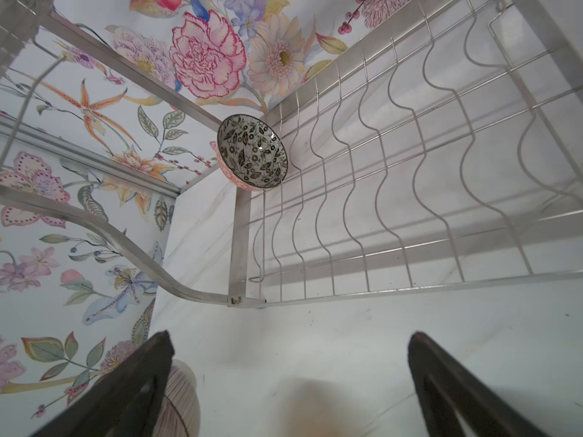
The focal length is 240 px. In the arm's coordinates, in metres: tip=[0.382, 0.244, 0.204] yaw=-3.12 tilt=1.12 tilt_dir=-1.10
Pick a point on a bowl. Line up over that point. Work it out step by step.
Bowl: pixel (250, 148)
Where the gripper would land: (429, 349)
Error right in the picture ≈ -0.188 m
Error up in the picture ≈ 0.275 m
Picture right, in the arm's axes = (cos(yaw), sin(yaw)) = (cos(-3.12), sin(-3.12)) = (-1.000, -0.022)
Picture up, in the arm's axes = (-sin(yaw), cos(yaw)) = (0.022, -1.000)
Move = error right × picture right + error up × picture up = -0.188 × (-1.000, -0.022) + 0.275 × (0.022, -1.000) = (0.194, -0.271) m
Target = tip + move = (0.382, 0.244) + (0.194, -0.271) = (0.576, -0.027) m
Distance to move = √(0.194² + (-0.271)²) = 0.333 m
Lined up before the move (within 0.02 m)? 0.333 ≥ 0.02, so no
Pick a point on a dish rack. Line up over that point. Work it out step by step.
Dish rack: pixel (466, 175)
Where the gripper would land: (429, 349)
Error right in the picture ≈ 0.070 m
Error up in the picture ≈ 0.138 m
Picture right, in the arm's axes = (cos(yaw), sin(yaw)) = (cos(-3.12), sin(-3.12)) = (-1.000, -0.022)
Picture up, in the arm's axes = (-sin(yaw), cos(yaw)) = (0.022, -1.000)
Move = error right × picture right + error up × picture up = 0.070 × (-1.000, -0.022) + 0.138 × (0.022, -1.000) = (-0.067, -0.140) m
Target = tip + move = (0.382, 0.244) + (-0.067, -0.140) = (0.315, 0.104) m
Distance to move = √((-0.067)² + (-0.140)²) = 0.155 m
Lined up before the move (within 0.02 m)? 0.155 ≥ 0.02, so no
